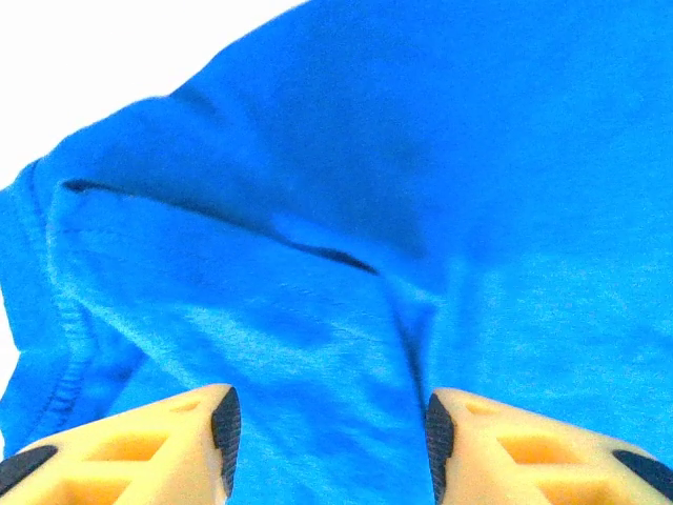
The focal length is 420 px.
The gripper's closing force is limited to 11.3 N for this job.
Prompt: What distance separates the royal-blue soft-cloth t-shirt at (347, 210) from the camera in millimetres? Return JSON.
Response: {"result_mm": 129}

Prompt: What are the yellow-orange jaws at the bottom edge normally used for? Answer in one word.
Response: Gripping

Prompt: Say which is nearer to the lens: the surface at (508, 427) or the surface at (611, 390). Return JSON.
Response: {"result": "surface at (508, 427)"}

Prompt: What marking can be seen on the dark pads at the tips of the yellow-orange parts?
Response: The dark pads have a pattern of fine ridges.

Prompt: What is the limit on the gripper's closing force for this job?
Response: The closing force is limited to 11.3 N.

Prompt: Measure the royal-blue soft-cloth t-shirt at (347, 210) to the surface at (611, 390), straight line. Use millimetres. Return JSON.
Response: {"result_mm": 104}

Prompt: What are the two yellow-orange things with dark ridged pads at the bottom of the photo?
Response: They are the fingers of a gripper.

